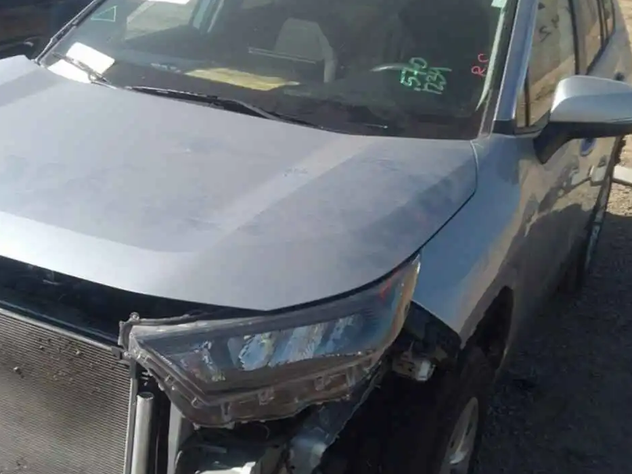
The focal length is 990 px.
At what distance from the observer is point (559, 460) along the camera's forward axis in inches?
155

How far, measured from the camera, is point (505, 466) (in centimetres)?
384

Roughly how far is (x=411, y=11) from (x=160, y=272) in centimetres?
177

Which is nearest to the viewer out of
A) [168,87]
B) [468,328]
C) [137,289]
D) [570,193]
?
[137,289]

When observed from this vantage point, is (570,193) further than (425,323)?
Yes

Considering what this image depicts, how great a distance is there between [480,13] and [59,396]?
2061mm

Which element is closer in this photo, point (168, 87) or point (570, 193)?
point (168, 87)

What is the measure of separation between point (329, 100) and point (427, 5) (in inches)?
23.6

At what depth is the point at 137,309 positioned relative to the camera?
7.89ft

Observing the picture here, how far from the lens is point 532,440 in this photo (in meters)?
4.05

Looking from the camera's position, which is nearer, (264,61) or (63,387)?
(63,387)

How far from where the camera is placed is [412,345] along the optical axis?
2578mm

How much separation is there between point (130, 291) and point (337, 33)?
5.53ft

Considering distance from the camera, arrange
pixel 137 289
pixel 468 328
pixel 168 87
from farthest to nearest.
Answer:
pixel 168 87 > pixel 468 328 > pixel 137 289

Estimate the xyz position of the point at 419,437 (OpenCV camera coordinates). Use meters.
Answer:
(0.27, 0.53, 2.63)

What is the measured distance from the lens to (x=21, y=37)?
681cm

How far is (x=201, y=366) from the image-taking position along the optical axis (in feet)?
7.04

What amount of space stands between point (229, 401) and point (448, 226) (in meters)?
0.85

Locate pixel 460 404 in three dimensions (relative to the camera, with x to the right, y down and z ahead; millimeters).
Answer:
(397, 464, 2775)

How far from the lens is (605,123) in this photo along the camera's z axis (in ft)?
10.9

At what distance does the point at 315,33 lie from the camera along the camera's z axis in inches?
140

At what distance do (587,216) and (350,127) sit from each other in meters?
2.18

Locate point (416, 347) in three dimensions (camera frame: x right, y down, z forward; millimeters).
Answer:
(258, 288, 2585)
